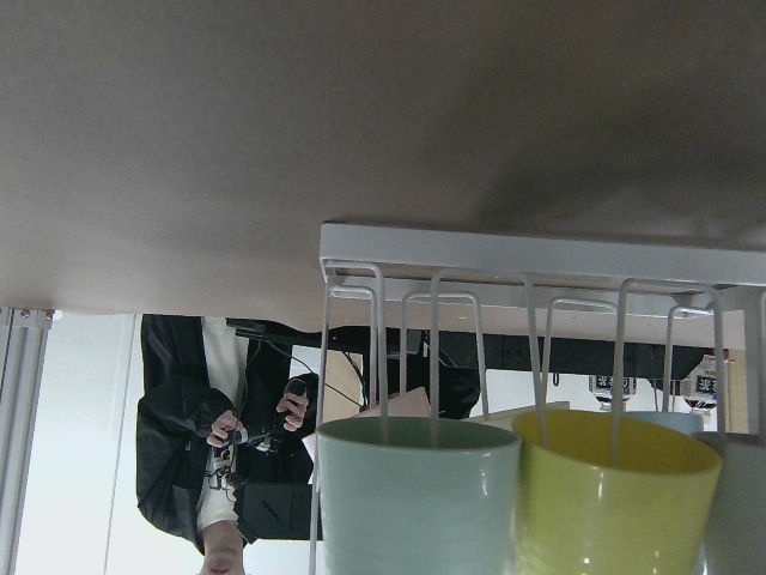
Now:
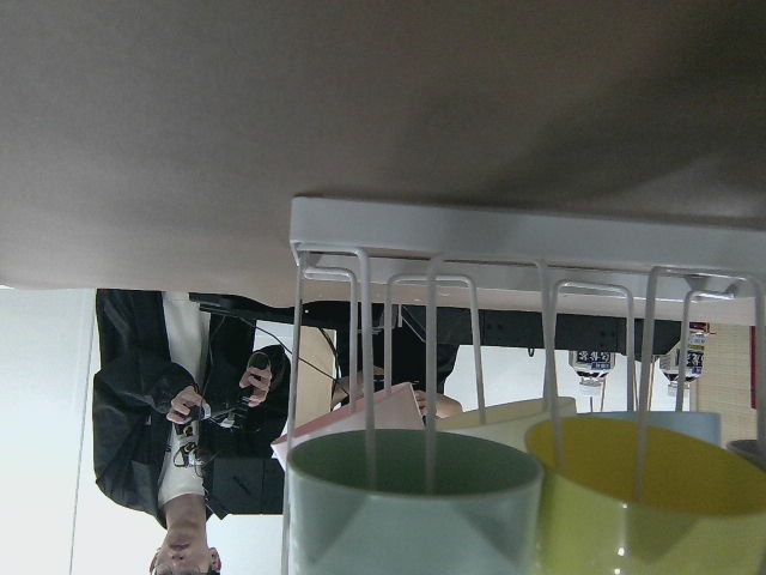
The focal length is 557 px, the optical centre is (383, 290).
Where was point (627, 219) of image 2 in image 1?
[594, 239]
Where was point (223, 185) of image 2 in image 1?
[269, 214]
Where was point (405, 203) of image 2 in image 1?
[412, 227]
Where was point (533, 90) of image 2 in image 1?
[486, 144]
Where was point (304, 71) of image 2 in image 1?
[331, 135]
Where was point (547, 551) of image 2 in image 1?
[530, 511]
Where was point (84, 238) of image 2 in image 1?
[147, 263]
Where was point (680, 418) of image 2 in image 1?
[661, 417]
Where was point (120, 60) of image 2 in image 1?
[211, 130]
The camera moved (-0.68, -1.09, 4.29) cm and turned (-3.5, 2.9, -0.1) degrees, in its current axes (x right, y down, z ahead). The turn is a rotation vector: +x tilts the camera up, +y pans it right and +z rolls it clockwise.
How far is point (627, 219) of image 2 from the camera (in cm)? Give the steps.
Match in image 1: (594, 239)
Lens distortion: small
With the camera's turn undone = (594, 239) rotated by (3.5, -2.9, 0.1) degrees = (564, 206)
Disparity in x = 564 - 627 = -63 px
Pixels from centre = 564 - 383 = 181 px
Depth = (focal length · move right - pixels from centre · move ahead) / disparity = (557 · (-0.68) - 181 · 4.29) / (-63) = (-378.76 - 776.49) / (-63) = -1155.25 / (-63) = 18.3 cm
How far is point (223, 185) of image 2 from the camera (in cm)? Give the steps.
Match in image 1: (269, 214)
Lens distortion: small
With the camera's turn undone = (269, 214) rotated by (3.5, -2.9, 0.1) degrees = (238, 178)
Disparity in x = 238 - 223 = 15 px
Pixels from centre = 238 - 383 = -145 px
Depth = (focal length · move right - pixels from centre · move ahead) / disparity = (557 · (-0.68) - (-145) · 4.29) / 15 = (-378.76 - (-622.05)) / 15 = 243.29 / 15 = 16.2 cm
